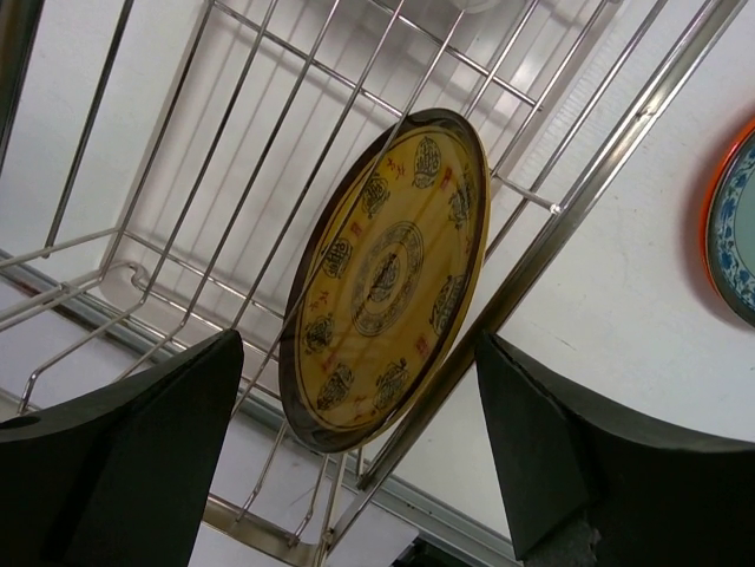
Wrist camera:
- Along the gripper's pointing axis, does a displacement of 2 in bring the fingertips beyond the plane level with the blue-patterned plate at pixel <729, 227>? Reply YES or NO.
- NO.
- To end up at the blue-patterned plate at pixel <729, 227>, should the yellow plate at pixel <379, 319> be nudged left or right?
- Right.
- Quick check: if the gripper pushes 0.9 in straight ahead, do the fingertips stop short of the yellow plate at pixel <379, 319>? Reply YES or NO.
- YES.
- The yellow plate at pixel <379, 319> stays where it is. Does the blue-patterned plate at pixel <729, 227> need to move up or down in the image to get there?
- Down.
